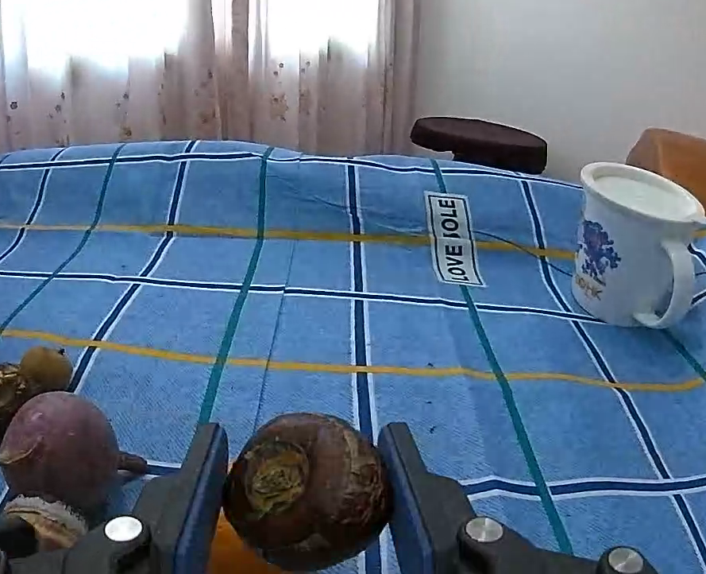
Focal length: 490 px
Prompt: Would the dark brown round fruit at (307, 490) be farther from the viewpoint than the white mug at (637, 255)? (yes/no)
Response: No.

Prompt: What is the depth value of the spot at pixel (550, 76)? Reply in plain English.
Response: 210.2 centimeters or so.

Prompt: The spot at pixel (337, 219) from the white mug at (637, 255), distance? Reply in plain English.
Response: I'd say 23.2 centimeters.

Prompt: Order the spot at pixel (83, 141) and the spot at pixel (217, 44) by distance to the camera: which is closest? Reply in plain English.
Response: Looks like the spot at pixel (83, 141).

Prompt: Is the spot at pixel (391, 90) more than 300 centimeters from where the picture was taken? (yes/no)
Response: No.

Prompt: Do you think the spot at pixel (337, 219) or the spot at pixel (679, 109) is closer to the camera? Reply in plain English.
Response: The spot at pixel (337, 219) sits closer.

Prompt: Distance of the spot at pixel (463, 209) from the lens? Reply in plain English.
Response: The depth is 39.3 centimeters.

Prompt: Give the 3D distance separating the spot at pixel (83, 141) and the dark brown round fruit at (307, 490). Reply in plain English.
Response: It comes to 133.0 centimeters.

